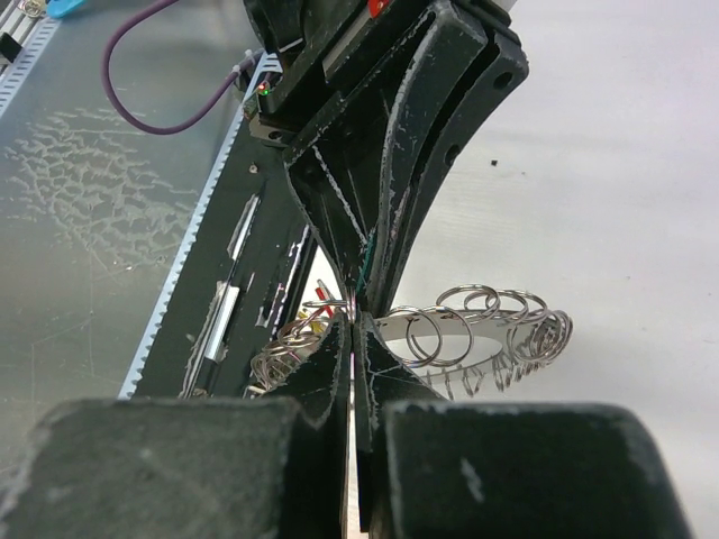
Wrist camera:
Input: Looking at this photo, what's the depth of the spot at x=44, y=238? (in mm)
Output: ~475 mm
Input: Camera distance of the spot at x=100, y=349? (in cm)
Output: ~41.1 cm
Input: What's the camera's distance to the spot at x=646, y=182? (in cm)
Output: ~38.2 cm
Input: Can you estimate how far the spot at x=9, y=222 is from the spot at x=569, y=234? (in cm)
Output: ~59.0 cm
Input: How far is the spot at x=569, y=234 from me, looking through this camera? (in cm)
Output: ~37.7 cm
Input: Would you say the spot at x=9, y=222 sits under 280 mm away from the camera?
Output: no
